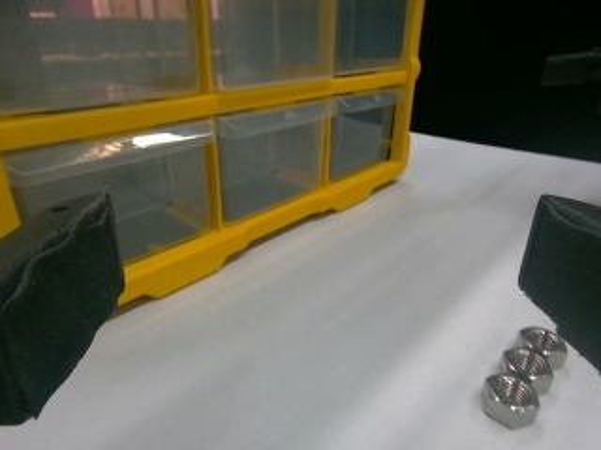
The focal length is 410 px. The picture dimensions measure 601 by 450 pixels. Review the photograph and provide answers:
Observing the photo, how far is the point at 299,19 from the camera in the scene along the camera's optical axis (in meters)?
0.29

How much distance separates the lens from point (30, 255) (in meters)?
0.06

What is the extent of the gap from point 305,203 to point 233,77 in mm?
128

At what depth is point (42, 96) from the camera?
18.5cm

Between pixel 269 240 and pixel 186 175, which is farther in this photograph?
pixel 269 240

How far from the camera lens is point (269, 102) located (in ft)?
0.94

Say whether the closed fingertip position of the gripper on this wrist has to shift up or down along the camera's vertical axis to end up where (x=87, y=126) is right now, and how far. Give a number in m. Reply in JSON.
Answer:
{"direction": "up", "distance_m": 0.051}

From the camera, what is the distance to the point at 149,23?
0.696 ft

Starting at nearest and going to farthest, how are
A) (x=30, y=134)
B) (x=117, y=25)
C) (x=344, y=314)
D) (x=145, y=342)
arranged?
(x=30, y=134) → (x=117, y=25) → (x=145, y=342) → (x=344, y=314)

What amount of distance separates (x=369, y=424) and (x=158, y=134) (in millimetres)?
185

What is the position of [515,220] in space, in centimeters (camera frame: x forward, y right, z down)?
(38.3, 20.1, -0.4)

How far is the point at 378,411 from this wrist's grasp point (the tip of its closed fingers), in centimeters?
11.8

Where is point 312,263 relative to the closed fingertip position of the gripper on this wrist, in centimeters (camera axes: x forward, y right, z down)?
(19.5, 0.1, 2.7)

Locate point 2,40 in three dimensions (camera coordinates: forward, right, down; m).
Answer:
(0.169, -0.126, -0.078)

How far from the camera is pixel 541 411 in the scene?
19.2 cm

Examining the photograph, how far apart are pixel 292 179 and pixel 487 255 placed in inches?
6.59

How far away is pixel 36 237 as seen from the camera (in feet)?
0.22

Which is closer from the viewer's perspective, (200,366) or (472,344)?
(200,366)

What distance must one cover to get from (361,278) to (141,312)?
0.484 feet

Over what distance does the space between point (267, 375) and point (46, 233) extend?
0.525ft

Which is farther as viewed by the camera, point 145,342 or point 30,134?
point 145,342

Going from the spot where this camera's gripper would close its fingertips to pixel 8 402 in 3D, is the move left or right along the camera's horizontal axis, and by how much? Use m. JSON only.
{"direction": "left", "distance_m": 0.050}

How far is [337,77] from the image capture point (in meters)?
0.34

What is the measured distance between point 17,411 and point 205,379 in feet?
0.50

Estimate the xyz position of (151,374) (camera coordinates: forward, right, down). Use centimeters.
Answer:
(20.6, -7.6, 7.6)

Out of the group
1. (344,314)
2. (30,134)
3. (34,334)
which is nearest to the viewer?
(34,334)

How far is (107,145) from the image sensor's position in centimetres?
20.7
